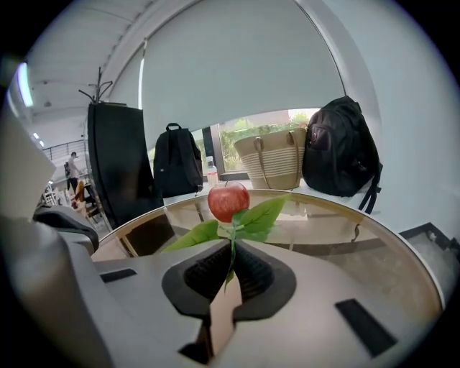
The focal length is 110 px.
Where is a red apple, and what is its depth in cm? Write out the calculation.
Pixel: (228, 200)
Opposite edges: (212, 213), (244, 186)
Size in the image = √((244 - 212)² + (213 - 186)²) = 42 px
True size ≈ 7.7 cm
Depth = focal length · true size / size in the image = 110 · 7.7 / 42 = 20.2 cm
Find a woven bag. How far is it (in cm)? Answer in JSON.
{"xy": [269, 162], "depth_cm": 47.4}
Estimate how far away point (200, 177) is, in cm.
65.6
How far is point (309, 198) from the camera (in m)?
0.27
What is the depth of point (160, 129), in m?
0.84
